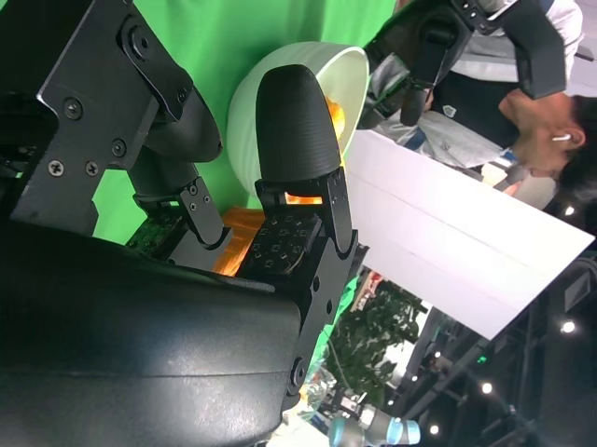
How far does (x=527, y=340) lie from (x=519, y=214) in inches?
113.33

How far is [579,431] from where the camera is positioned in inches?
116.59

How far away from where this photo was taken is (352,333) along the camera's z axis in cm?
400.3

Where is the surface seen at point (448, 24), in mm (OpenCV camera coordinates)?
(160, -220, 397)

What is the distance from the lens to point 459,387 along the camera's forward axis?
15.528 feet

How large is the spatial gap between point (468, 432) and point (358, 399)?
4001 millimetres

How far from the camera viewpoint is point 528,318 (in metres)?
4.40

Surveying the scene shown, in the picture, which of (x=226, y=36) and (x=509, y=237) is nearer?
(x=226, y=36)

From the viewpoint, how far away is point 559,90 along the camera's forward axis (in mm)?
399

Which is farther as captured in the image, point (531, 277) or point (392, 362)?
point (392, 362)

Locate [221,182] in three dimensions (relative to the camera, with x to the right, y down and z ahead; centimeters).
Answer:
(-9.8, -4.9, 43.3)

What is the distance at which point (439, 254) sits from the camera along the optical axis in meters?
2.49

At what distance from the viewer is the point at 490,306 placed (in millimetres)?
2455

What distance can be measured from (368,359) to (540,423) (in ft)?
5.52

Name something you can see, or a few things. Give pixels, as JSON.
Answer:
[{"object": "person", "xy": [539, 128]}, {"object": "bowl", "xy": [243, 119]}]

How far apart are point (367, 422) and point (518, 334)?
4063 millimetres

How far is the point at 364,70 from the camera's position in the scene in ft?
1.29

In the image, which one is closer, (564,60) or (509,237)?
(564,60)
